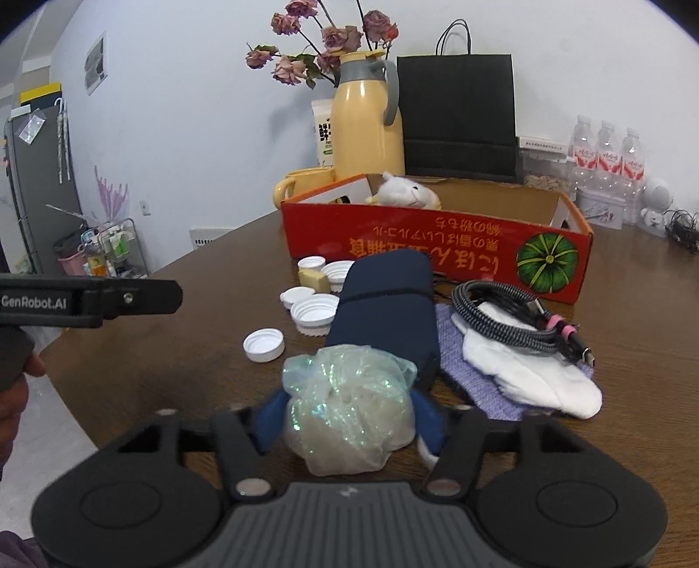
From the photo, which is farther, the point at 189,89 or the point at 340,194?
the point at 189,89

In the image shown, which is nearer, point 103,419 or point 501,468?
point 501,468

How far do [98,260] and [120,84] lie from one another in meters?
0.97

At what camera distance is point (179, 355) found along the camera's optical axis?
240 mm

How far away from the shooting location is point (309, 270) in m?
0.30

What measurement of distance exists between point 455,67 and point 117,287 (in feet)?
2.26

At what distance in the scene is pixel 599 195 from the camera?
459 mm

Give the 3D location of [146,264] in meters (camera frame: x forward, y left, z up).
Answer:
(1.581, 1.167, 0.290)

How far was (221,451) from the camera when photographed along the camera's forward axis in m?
0.07

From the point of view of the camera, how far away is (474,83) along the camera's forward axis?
48.8 cm

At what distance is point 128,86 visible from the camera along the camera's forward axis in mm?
997

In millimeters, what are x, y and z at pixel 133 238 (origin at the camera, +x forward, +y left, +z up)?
(1463, 1194, 420)

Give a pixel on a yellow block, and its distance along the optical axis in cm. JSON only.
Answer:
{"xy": [315, 279], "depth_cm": 28.7}

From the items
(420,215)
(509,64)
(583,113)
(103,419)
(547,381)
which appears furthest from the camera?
(583,113)

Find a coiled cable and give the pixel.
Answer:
(516, 318)

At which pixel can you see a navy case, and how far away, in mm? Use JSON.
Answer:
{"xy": [385, 306], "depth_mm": 207}

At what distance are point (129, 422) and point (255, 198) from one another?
98.1 cm

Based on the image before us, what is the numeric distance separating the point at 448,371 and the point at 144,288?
169 mm

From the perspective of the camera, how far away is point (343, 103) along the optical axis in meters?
0.50

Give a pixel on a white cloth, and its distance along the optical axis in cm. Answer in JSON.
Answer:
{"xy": [532, 380], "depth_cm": 15.4}

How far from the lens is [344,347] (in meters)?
0.14
